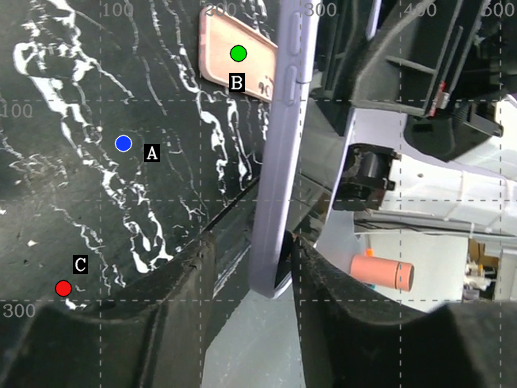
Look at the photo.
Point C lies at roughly 259 millimeters from the camera.
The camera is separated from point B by 409 millimeters.
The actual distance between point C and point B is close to 304 millimeters.
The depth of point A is 295 millimeters.
